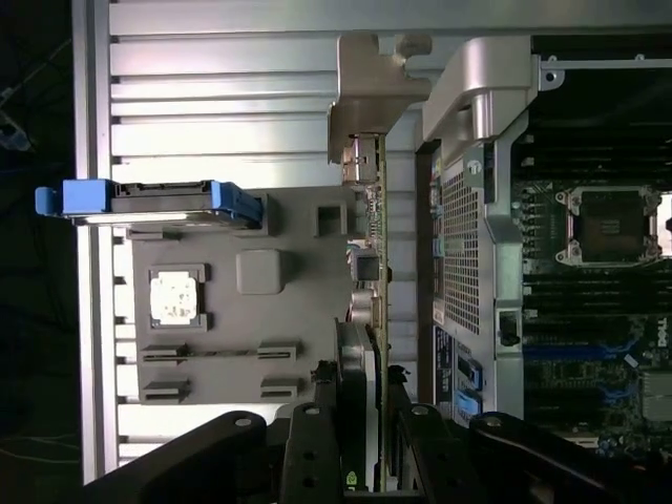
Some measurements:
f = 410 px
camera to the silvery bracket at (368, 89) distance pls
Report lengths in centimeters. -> approx. 11.2 cm
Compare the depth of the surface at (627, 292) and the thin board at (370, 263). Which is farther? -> the surface at (627, 292)
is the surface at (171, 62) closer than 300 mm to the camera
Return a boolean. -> false
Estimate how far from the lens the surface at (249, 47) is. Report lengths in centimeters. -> approx. 40.4 cm
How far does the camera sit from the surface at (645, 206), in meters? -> approx. 0.379 m
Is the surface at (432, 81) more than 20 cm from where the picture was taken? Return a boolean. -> true
